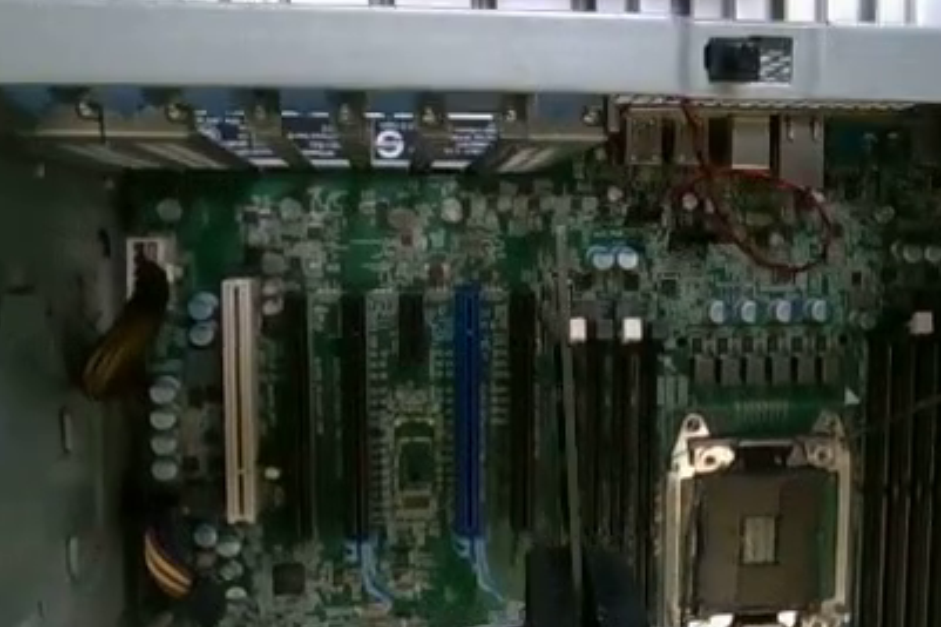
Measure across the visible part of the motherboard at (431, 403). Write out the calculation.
Actual size ≈ 27.6 cm
Endpoints: (145, 425), (865, 370)
Size in the image = √((865 − 145)² + (425 − 370)²) = 722 px
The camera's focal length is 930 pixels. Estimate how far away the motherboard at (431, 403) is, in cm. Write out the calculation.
Depth = focal length × actual size / size in the image = 930 × 27.6 / 722 = 35.6 cm
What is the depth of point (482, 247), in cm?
34.7
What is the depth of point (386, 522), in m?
0.350
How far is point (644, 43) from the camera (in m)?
0.195
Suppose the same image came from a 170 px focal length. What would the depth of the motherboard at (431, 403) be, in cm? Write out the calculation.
Depth = focal length × actual size / size in the image = 170 × 27.6 / 722 = 6.5 cm
